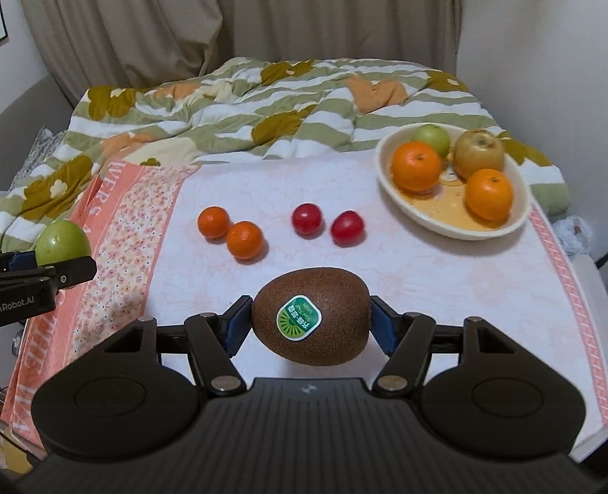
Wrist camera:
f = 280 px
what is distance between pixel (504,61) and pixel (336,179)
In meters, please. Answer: ~0.989 m.
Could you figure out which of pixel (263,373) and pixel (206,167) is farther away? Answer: Pixel (206,167).
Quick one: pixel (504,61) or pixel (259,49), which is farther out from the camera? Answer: Pixel (259,49).
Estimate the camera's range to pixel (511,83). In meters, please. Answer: ~0.726 m.
